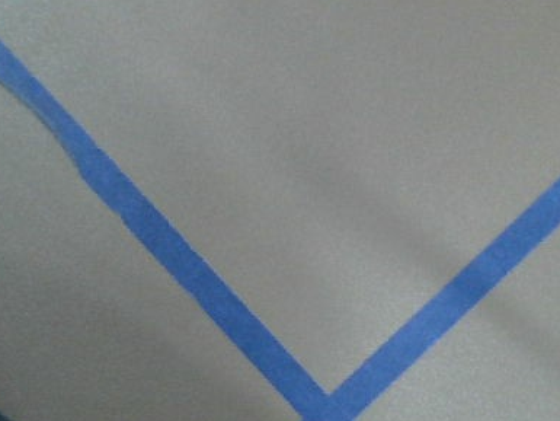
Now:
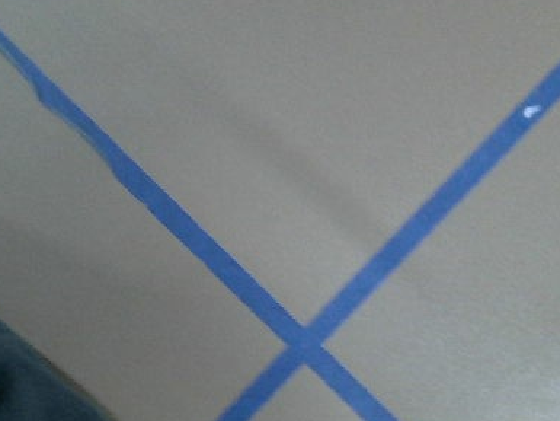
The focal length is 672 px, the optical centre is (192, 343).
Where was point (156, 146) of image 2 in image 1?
[140, 136]
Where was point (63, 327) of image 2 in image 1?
out of view
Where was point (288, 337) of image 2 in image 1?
[306, 408]
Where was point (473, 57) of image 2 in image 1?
out of view
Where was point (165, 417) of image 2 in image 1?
out of view
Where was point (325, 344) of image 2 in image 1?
out of view
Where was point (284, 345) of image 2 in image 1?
[300, 419]
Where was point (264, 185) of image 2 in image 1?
[282, 198]
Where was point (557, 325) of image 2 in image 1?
out of view
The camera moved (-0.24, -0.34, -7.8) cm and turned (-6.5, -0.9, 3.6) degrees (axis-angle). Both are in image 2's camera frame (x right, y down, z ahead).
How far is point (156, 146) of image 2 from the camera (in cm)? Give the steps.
Match in image 1: (140, 136)
Lens distortion: small
Without the rotation = (140, 136) rotated by (6.5, 0.9, -3.6) degrees = (133, 53)
Shift in y = 53 - 146 = -93 px
Pixels from centre = 53 - 343 = -290 px
Depth = (focal length · move down - pixels from centre · move ahead) / shift = (672 · (-0.34) - (-290) · (-7.8)) / (-93) = (-228.48 - 2262) / (-93) = -2490.48 / (-93) = 26.8 cm
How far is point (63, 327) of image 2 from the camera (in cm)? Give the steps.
Match in image 1: out of view, so can't triangulate
Estimated depth ≈ 27.7 cm
